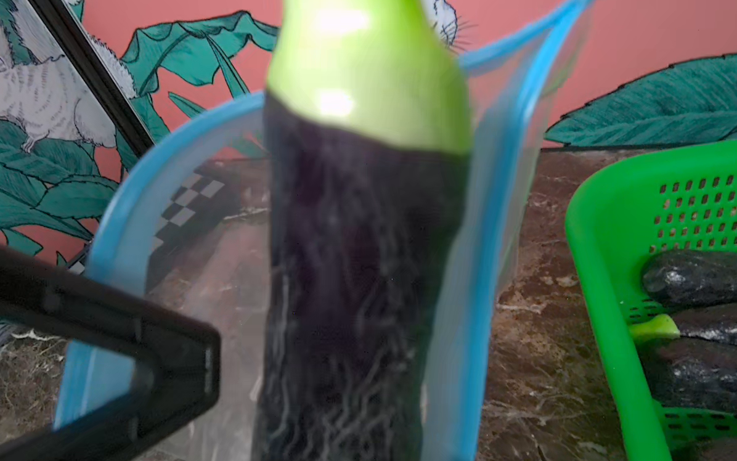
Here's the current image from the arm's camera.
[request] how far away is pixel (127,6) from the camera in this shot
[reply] Approx. 559 mm.
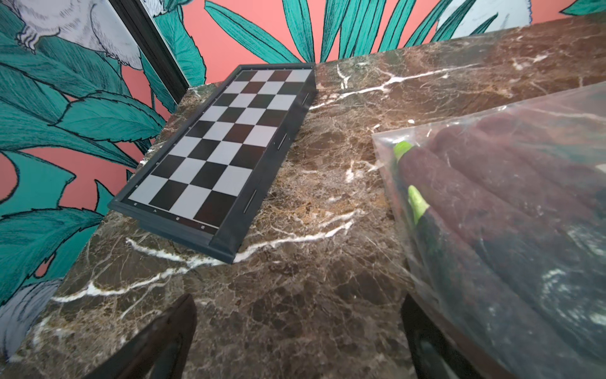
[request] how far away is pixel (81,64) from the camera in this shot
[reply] Approx. 286 mm.
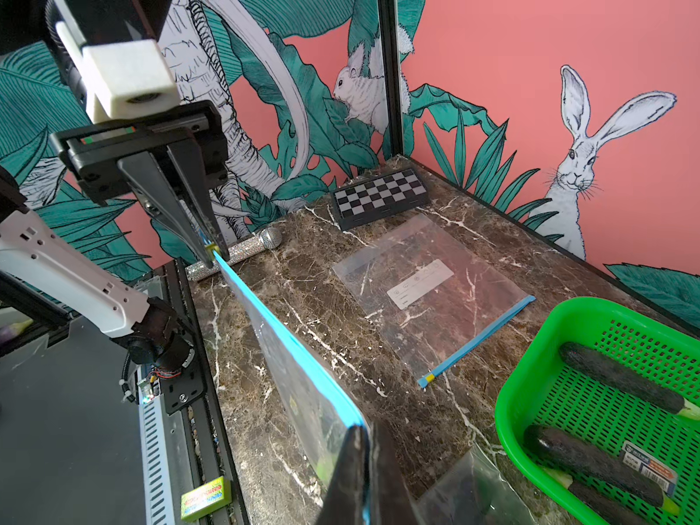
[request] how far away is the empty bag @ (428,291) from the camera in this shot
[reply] Approx. 591 mm.
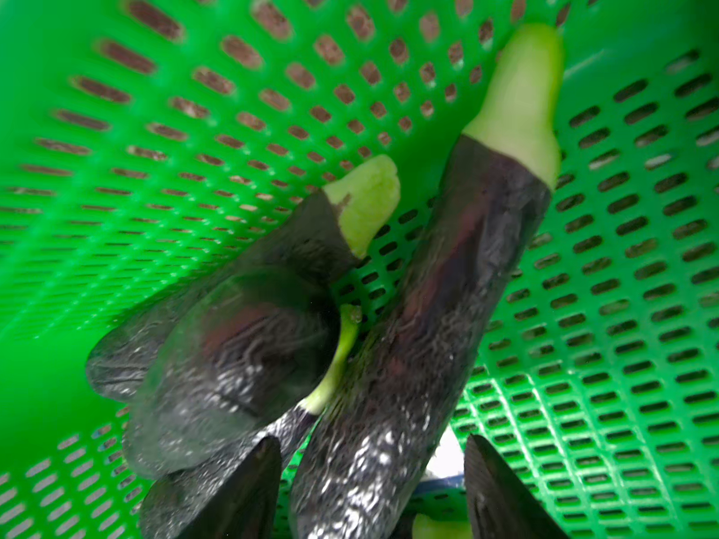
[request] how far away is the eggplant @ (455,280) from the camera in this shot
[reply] Approx. 80 mm.
